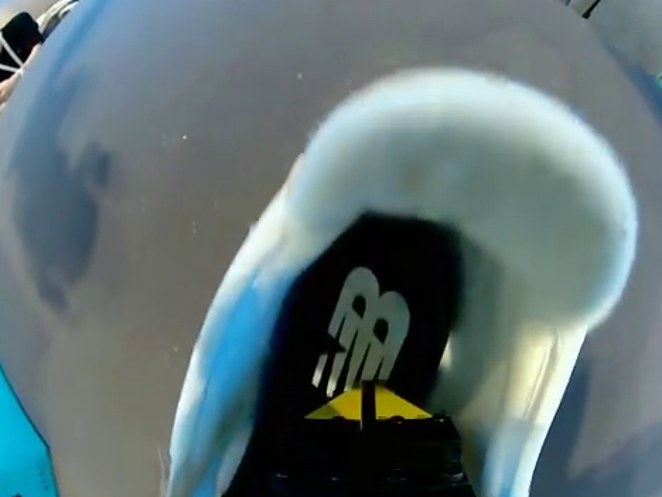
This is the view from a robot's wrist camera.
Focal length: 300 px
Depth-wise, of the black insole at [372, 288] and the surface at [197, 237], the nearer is the black insole at [372, 288].
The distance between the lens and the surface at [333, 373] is 0.10 metres.
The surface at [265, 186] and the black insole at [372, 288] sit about 0.08 metres from each other.
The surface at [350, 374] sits 0.10 metres from the camera.
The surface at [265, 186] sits 0.15 metres from the camera.
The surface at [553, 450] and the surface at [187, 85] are 0.33 metres apart.
